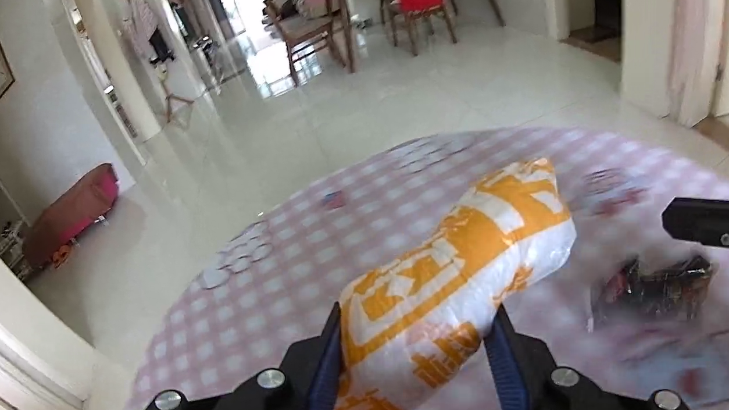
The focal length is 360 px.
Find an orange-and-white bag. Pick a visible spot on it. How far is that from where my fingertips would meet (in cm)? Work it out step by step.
Where the fingertips would meet: pixel (414, 313), depth ≈ 13.1 cm
Orange-and-white bag: pixel (417, 314), depth ≈ 10.0 cm
Ahead = object depth − fingertip depth = 10.0 − 13.1 = -3.1 cm
Right of the fingertips ≈ 0.1 cm
Down from the fingertips ≈ -0.8 cm
Distance = √(ahead² + right² + down²) = √((-3.1)² + 0.1² + (-0.8)²) = 3.2 cm
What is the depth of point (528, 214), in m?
0.12
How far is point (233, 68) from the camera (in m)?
3.78
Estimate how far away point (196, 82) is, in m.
3.30
